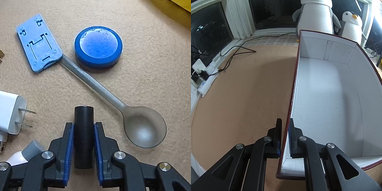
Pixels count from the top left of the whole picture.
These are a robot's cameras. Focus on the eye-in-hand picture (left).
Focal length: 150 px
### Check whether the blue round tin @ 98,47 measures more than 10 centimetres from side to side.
Nope.

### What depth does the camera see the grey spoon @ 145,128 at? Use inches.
4.7 inches.

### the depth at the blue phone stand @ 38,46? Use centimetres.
15.3 centimetres.

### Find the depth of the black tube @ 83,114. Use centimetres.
11.8 centimetres.

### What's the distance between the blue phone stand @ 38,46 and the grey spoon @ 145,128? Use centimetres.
13.7 centimetres.

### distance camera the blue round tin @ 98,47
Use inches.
5.6 inches.

